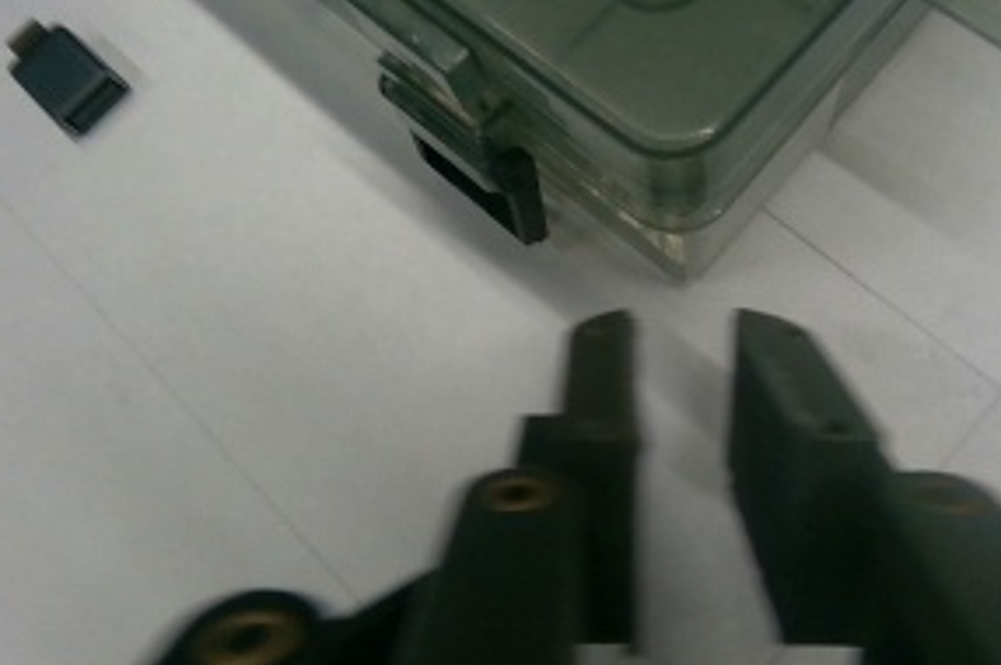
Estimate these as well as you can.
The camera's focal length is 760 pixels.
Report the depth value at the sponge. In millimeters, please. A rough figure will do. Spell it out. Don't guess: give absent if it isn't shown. absent
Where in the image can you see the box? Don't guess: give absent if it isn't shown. 659,26
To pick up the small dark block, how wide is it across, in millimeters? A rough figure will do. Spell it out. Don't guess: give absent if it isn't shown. Fifteen millimetres.
